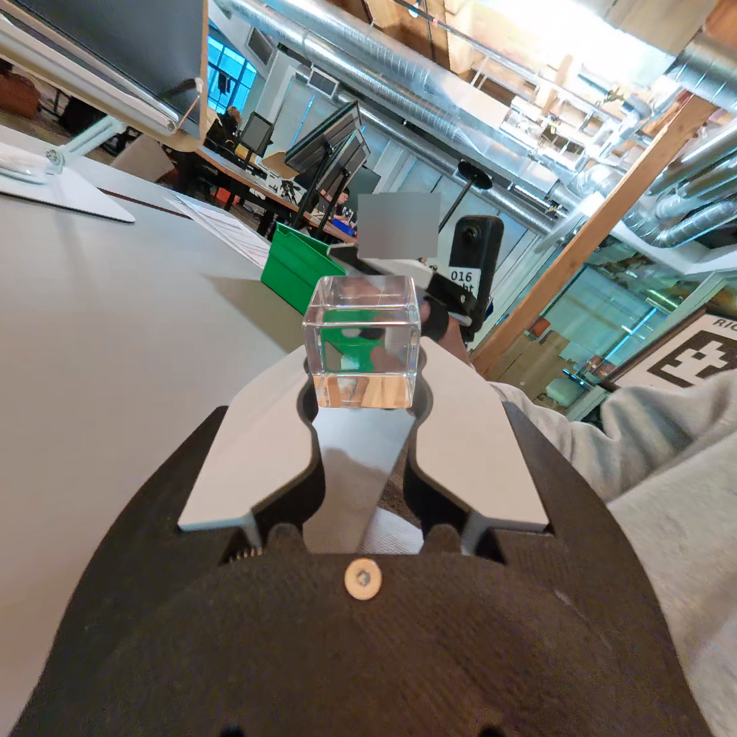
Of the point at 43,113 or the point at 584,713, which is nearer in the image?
the point at 584,713

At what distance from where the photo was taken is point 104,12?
0.310 meters

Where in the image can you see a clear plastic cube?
(361, 343)

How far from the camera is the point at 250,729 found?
3.7 cm

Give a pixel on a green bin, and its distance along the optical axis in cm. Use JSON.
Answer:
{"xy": [295, 267], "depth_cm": 50.9}

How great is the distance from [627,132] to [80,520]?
3.661 meters

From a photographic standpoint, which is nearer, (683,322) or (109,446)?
(109,446)

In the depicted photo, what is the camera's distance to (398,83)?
4.733 meters

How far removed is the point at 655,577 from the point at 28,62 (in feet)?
2.138

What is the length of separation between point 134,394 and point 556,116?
511.9 cm

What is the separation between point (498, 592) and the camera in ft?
0.159

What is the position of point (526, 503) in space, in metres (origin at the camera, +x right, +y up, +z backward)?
(0.033, -0.028, -0.065)

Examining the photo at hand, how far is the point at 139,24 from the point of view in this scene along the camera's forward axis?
340mm

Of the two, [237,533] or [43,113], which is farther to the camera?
[43,113]

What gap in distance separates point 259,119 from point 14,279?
12.188 ft

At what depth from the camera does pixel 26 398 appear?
16.6 centimetres

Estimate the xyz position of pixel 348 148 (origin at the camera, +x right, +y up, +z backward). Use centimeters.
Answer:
(-8.9, 99.2, -139.5)

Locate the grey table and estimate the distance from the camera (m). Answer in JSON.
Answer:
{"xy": [99, 359], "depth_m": 0.214}

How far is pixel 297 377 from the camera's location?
10.4 cm

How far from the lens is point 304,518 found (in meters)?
0.076
